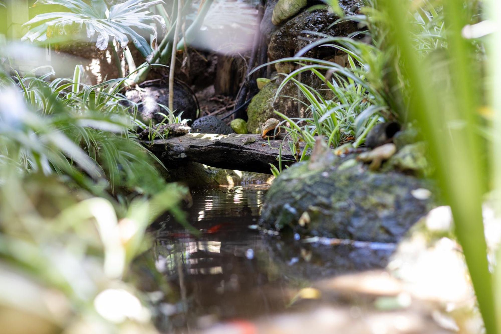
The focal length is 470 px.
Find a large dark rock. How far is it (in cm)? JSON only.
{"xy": [345, 201], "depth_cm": 125.6}
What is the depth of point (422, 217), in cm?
113.4
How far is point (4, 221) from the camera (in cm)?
79.6
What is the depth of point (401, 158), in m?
1.237
